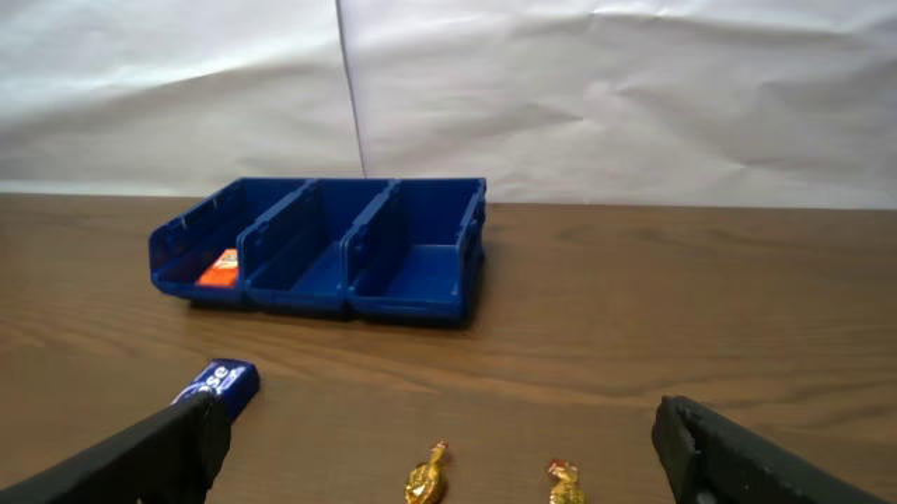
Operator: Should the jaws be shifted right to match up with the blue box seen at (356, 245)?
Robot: No.
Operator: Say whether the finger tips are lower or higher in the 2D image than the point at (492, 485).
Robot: Higher.
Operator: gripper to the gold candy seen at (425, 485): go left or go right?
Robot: Left.
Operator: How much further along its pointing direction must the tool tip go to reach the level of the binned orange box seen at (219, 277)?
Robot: Around 298 mm.
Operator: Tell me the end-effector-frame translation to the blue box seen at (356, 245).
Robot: Left by 80 mm, down by 101 mm and forward by 269 mm.
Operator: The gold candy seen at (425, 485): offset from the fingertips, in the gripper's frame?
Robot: Left by 14 mm, down by 160 mm and forward by 91 mm.
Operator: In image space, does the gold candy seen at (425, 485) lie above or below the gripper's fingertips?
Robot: Below.
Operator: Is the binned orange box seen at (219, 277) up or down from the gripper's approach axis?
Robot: Down.
